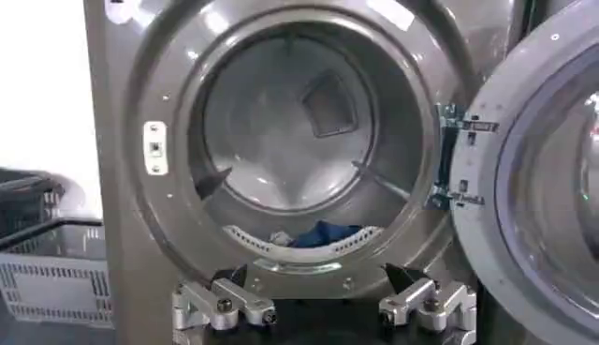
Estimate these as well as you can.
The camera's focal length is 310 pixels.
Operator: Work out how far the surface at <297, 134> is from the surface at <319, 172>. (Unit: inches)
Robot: approx. 0.4 inches
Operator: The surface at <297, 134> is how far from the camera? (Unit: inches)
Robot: approx. 3.2 inches
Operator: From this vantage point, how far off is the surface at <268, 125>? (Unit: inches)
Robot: approx. 3.1 inches
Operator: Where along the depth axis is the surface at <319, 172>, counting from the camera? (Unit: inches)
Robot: approx. 3.2 inches
